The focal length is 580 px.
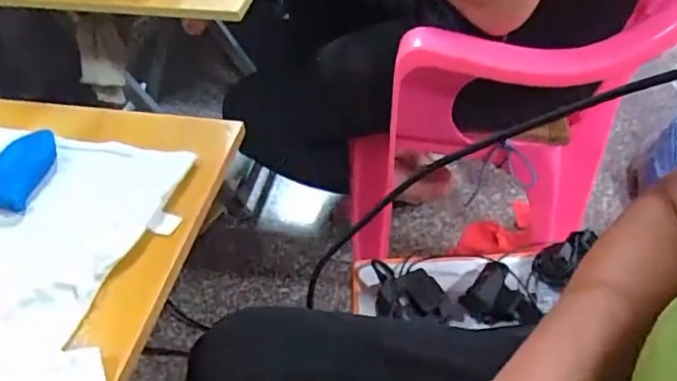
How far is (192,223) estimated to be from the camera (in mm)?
495

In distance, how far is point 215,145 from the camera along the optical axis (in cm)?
59.7

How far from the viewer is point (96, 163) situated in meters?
0.558

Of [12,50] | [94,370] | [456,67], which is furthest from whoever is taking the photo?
[12,50]

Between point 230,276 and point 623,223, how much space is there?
0.796 meters

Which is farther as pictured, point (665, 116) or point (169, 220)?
point (665, 116)

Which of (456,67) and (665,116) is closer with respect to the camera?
(456,67)

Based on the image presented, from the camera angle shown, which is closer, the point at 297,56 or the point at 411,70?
the point at 411,70

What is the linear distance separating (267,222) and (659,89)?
3.097 feet

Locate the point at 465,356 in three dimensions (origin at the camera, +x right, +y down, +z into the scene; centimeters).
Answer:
(17.1, 22.3, 78.2)

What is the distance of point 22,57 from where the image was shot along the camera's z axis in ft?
2.859

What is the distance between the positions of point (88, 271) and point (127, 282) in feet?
0.097

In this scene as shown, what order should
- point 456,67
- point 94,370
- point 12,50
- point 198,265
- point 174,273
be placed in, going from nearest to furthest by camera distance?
point 94,370, point 174,273, point 456,67, point 12,50, point 198,265

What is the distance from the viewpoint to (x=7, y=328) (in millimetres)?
428

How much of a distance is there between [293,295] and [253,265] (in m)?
0.095

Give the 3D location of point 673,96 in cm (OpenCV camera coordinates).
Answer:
(78.1, -21.9, 132.1)

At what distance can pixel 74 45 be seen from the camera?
86.4 cm

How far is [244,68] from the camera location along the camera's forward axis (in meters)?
0.911

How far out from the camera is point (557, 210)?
1079 millimetres

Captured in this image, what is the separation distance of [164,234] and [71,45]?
20.25 inches

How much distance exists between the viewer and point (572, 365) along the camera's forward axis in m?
0.280

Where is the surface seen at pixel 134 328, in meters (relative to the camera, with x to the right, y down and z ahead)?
(-0.146, 0.099, 0.430)

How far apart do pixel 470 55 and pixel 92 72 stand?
580 mm
